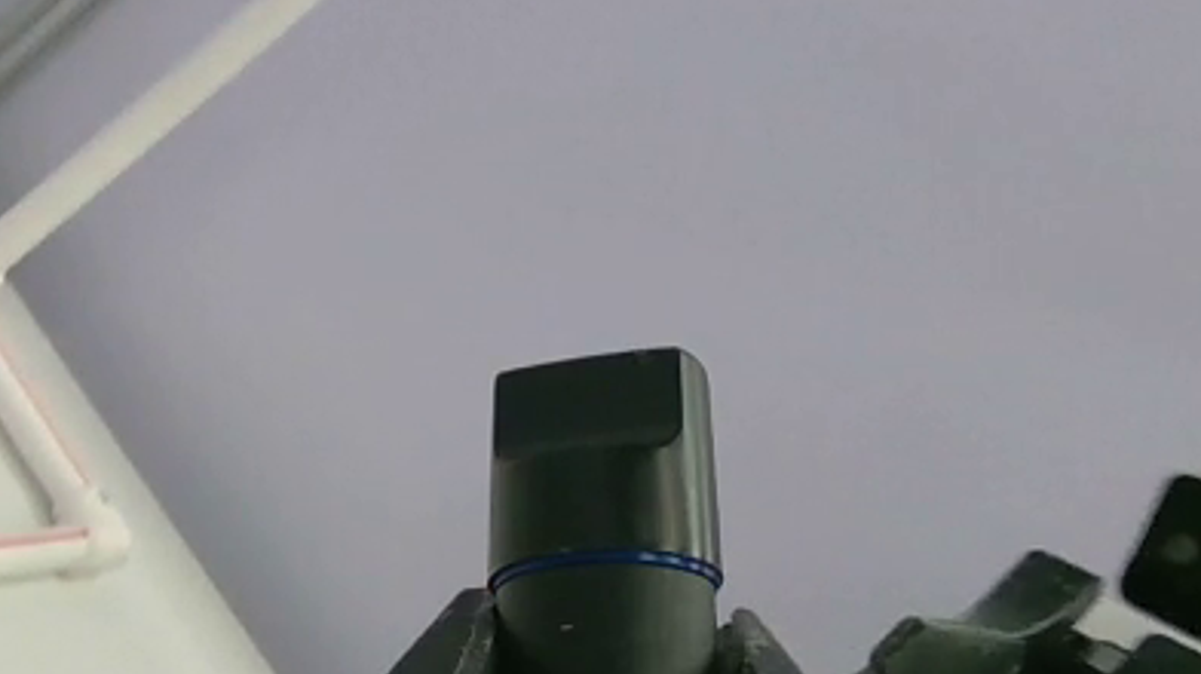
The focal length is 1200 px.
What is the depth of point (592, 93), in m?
0.833
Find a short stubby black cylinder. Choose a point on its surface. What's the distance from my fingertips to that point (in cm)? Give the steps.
Where the fingertips would meet: at (608, 634), depth ≈ 14.9 cm
Short stubby black cylinder: at (602, 479), depth ≈ 12.7 cm
Ahead = object depth − fingertip depth = 12.7 − 14.9 = -2.2 cm
Right of the fingertips ≈ -0.1 cm
Down from the fingertips ≈ -1.9 cm
Straight-line distance = √(ahead² + right² + down²) = √((-2.2)² + (-0.1)² + (-1.9)²) = 2.9 cm
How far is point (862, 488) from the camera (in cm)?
80.6
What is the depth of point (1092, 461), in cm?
77.6
